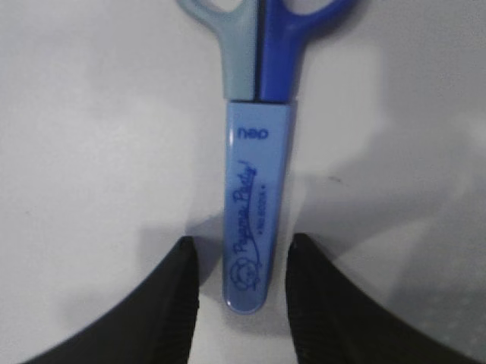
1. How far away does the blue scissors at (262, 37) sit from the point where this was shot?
Approximately 103 millimetres.
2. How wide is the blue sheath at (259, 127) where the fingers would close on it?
It measures about 16 millimetres.
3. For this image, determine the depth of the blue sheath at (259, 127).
Somewhere near 107 millimetres.
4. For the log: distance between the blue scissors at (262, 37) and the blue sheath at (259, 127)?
I get 25 millimetres.
